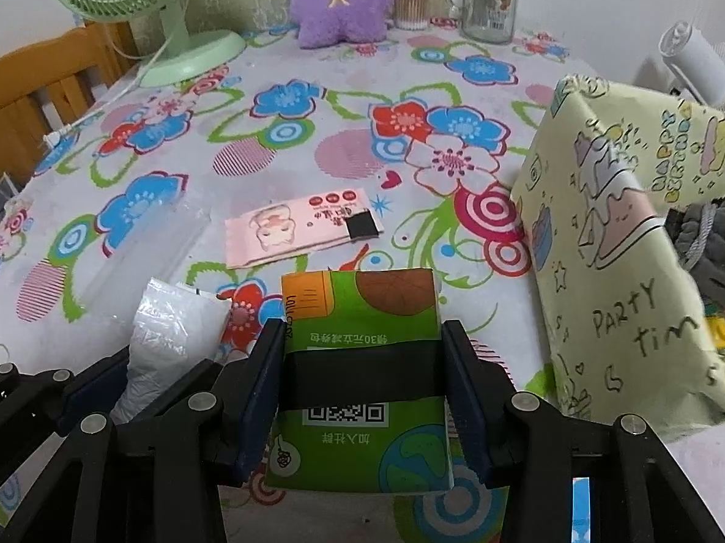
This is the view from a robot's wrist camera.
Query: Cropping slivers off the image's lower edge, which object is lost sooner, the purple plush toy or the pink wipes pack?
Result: the pink wipes pack
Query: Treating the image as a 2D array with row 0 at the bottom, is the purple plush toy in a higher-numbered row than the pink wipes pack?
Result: yes
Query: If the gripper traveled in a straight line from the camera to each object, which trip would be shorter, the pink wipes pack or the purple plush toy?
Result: the pink wipes pack
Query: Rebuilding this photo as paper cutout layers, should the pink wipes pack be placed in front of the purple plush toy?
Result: yes
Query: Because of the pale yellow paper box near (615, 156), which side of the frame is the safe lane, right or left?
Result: left
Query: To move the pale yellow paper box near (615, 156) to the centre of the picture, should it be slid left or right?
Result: left
